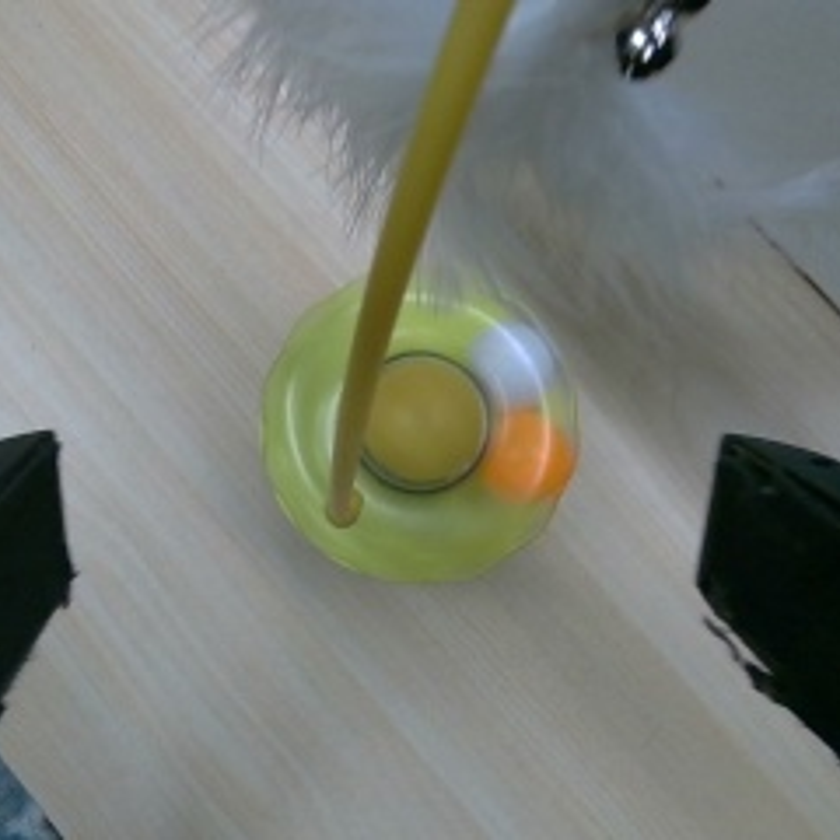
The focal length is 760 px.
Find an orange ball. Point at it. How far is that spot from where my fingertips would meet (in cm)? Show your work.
Where the fingertips would meet: pixel (377, 463), depth ≈ 11.2 cm
Orange ball: pixel (526, 463), depth ≈ 19.9 cm
Ahead = object depth − fingertip depth = 19.9 − 11.2 = 8.7 cm
Right of the fingertips ≈ 4.6 cm
Down from the fingertips ≈ 0.5 cm
Straight-line distance = √(ahead² + right² + down²) = √(8.7² + 4.6² + 0.5²) = 9.9 cm
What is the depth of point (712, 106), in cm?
22.4
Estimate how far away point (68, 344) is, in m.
0.262
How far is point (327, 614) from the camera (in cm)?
25.1
